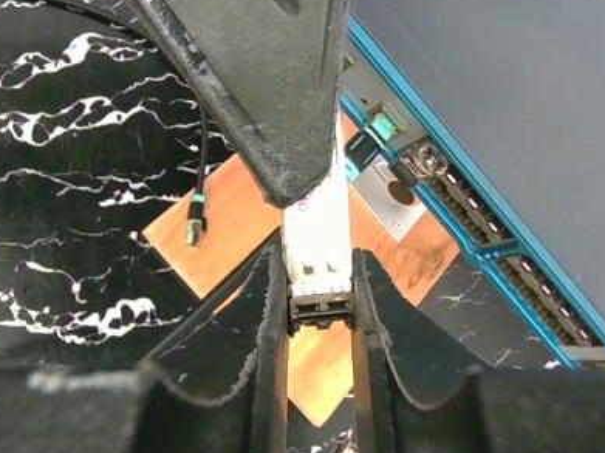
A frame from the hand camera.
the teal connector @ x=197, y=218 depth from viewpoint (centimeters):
49.1
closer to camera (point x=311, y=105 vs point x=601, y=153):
point x=311, y=105
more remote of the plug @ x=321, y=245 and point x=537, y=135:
point x=537, y=135
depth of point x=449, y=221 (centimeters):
27.5
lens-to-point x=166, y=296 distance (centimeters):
49.5
